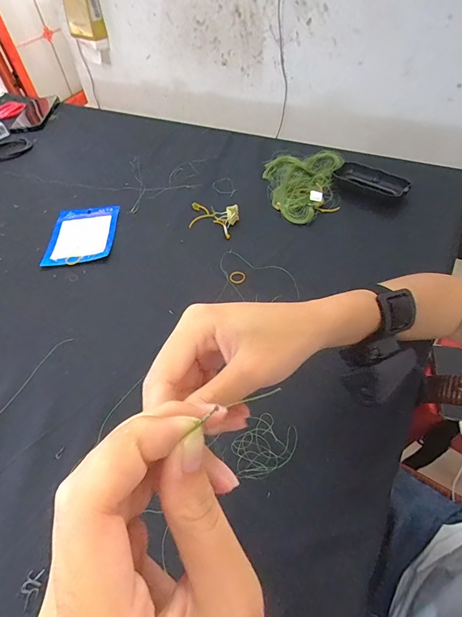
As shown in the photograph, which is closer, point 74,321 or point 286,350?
point 286,350

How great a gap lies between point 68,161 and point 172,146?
0.696 feet

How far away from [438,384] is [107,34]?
171.7 centimetres

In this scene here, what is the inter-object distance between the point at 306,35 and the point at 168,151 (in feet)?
2.321

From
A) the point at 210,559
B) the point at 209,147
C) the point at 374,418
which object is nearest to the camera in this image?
the point at 210,559

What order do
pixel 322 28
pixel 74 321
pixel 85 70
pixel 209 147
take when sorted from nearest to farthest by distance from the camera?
1. pixel 74 321
2. pixel 209 147
3. pixel 322 28
4. pixel 85 70

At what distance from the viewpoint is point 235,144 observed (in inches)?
25.30

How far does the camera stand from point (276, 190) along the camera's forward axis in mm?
545

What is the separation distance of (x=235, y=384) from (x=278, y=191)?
1.415ft

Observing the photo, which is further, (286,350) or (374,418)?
(374,418)

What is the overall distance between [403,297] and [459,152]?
117.2 centimetres

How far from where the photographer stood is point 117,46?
1419 mm

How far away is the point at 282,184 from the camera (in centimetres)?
54.7

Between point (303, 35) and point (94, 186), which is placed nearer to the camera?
point (94, 186)

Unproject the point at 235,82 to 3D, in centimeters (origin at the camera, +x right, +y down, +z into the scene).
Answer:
(1.8, -82.5, 126.5)

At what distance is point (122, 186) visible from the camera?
0.612 m

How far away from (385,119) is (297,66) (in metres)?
0.322

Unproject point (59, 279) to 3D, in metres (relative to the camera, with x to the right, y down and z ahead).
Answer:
(-0.235, -0.039, 0.474)

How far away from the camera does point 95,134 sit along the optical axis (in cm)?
74.0

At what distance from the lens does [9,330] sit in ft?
1.377

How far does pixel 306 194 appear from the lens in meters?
0.519

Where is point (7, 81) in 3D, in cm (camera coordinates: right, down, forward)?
(-128.1, -130.4, 199.2)

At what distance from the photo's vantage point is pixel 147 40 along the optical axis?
1352mm
